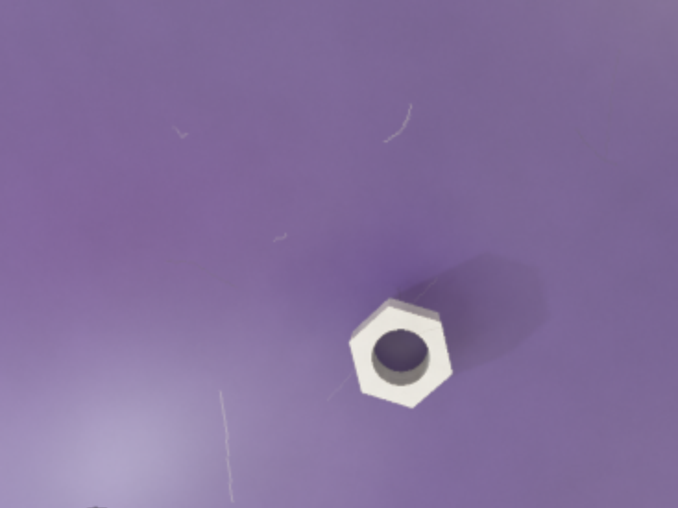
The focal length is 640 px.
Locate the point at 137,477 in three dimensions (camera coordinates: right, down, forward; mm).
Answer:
(-81, 90, 251)

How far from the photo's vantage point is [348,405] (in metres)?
0.239

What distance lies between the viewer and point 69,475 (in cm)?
25.4

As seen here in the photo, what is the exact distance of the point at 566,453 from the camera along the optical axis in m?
0.233

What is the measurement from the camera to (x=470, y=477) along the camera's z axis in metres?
0.237

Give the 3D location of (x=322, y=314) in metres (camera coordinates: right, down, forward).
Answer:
(-0.006, 0.023, 0.236)

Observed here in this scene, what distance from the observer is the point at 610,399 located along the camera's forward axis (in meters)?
0.229

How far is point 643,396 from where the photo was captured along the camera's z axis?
228 mm

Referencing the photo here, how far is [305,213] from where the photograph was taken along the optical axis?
23.3cm

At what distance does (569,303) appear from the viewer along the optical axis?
0.227m
